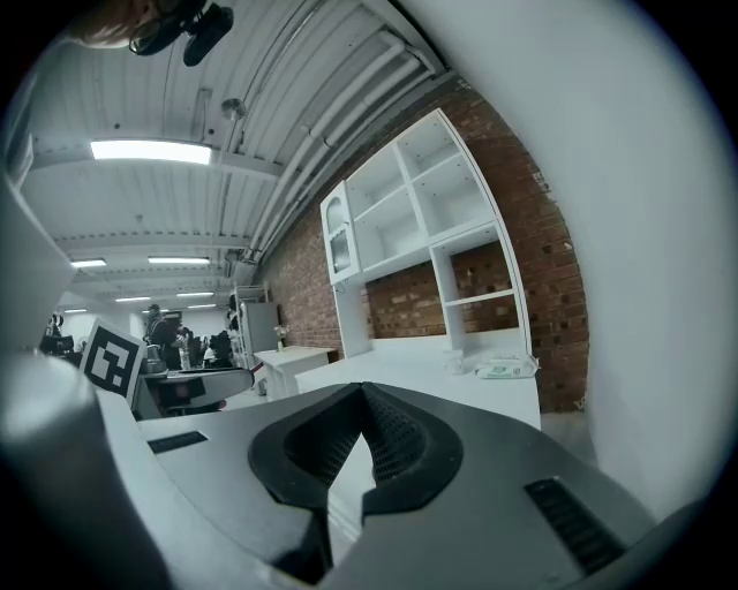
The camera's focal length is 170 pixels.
> Work out how far the spot at pixel (340,307) is from the camera's viewpoint. (Unit: cm) No need to be exact. Answer in a sentence.
Measured from the camera, the spot at pixel (340,307) is 113 centimetres away.
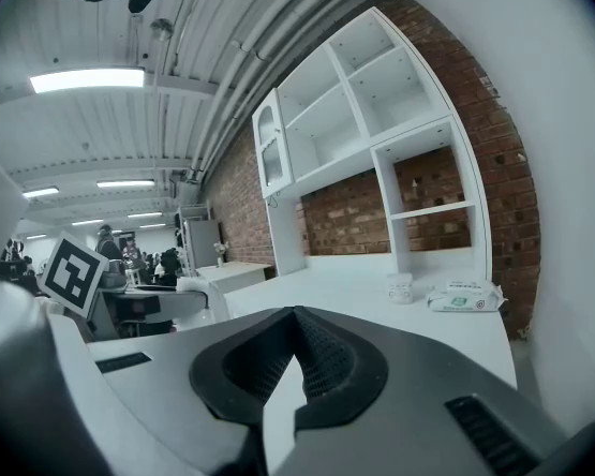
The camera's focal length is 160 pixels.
> Work out how far the spot at pixel (273,271) is from the camera's viewpoint. (Unit: cm) No need to be exact. Answer in a sentence.
Measured from the camera, the spot at pixel (273,271) is 159 centimetres away.
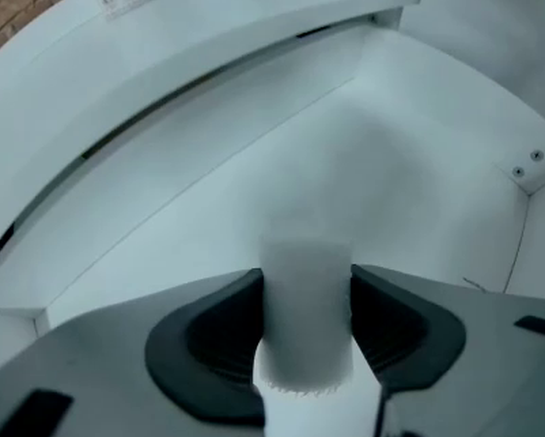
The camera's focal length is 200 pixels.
> Work out how far the spot at pixel (371,229) is from the camera's viewpoint. (Unit: cm) No need to be exact. Answer in a sentence.
Measured from the camera, the spot at pixel (371,229) is 16 centimetres away.
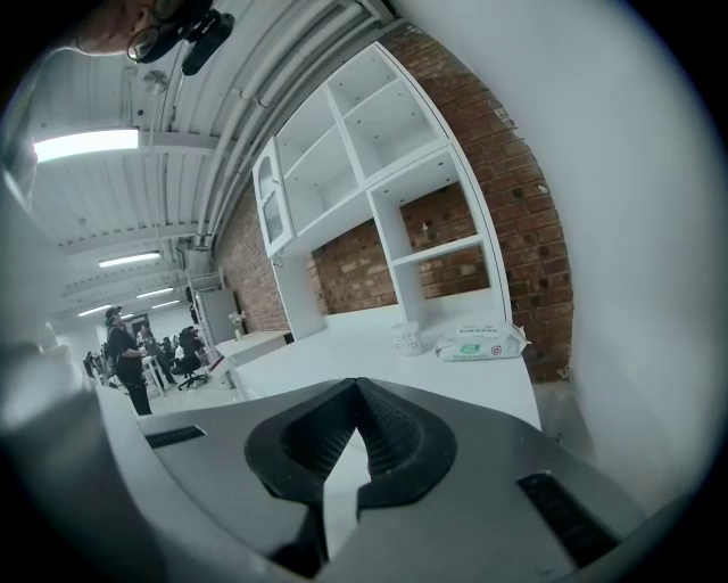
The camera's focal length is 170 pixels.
> Work out how far the spot at pixel (355,155) is from the camera's viewpoint. (Unit: cm) No need to be exact. Answer in a sentence.
Measured from the camera, the spot at pixel (355,155) is 48 centimetres away.
